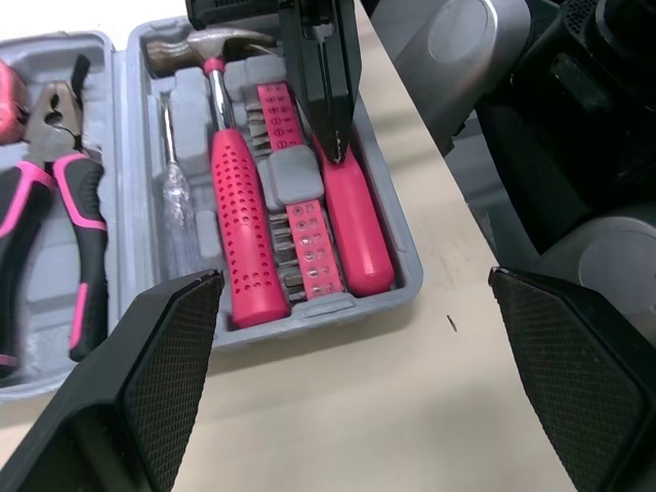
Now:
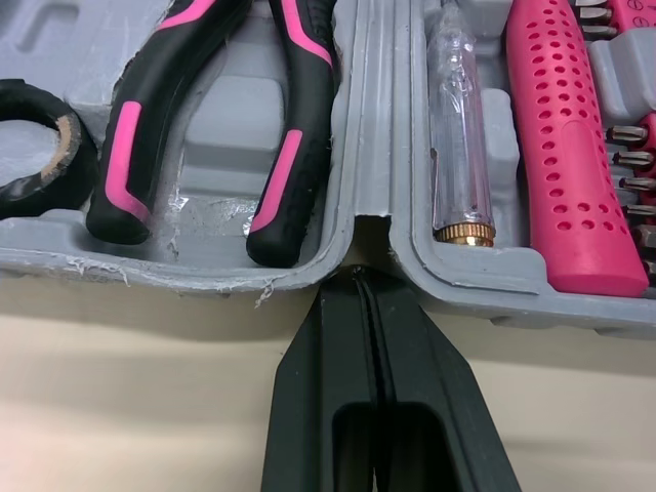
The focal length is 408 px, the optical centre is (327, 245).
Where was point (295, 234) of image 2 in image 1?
[95, 341]
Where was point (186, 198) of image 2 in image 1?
[38, 335]
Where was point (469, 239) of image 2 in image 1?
hidden
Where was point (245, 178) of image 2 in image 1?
[69, 313]
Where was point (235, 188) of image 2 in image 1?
[63, 321]
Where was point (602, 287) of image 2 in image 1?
[257, 318]
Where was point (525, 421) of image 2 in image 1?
[252, 395]
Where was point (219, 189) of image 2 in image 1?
[54, 324]
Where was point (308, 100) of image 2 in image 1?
[89, 261]
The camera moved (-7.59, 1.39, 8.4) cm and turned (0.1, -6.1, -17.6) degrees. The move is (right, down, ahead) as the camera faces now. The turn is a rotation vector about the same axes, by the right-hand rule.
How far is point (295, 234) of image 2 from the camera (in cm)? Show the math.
In image 1: (95, 341)
Lens distortion: small
Without the rotation = (95, 341) rotated by (-0.1, 6.1, 17.6) degrees = (132, 272)
Disparity in x = 132 - 295 = -163 px
Pixels from centre = 132 - 327 = -195 px
Depth = (focal length × move right - pixels from centre × move ahead) / disparity = (408 × (-7.59) - (-195) × 8.4) / (-163) = (-3096.72 - (-1638)) / (-163) = -1458.72 / (-163) = 8.9 cm
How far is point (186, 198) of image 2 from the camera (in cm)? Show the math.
In image 1: (38, 335)
Lens distortion: small
Without the rotation = (38, 335) rotated by (-0.1, 6.1, 17.6) degrees = (86, 251)
Disparity in x = 86 - 186 = -100 px
Pixels from centre = 86 - 327 = -241 px
Depth = (focal length × move right - pixels from centre × move ahead) / disparity = (408 × (-7.59) - (-241) × 8.4) / (-100) = (-3096.72 - (-2024.4)) / (-100) = -1072.32 / (-100) = 10.7 cm
